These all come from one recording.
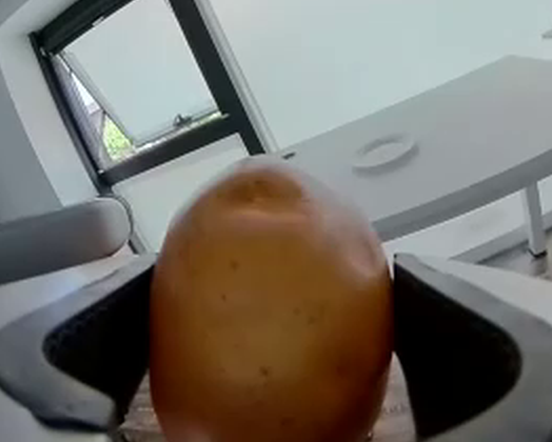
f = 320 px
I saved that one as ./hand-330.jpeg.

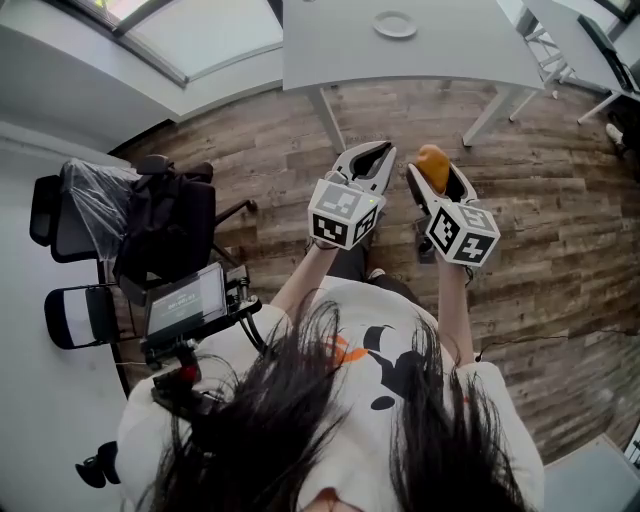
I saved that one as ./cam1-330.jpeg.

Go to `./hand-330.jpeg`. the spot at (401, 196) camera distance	50.3 cm
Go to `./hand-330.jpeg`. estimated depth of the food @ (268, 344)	8.3 cm
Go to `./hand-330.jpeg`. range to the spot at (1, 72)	109.9 cm
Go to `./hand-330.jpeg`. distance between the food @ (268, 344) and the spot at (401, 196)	47.0 cm
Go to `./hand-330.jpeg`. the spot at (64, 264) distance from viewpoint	11.5 cm
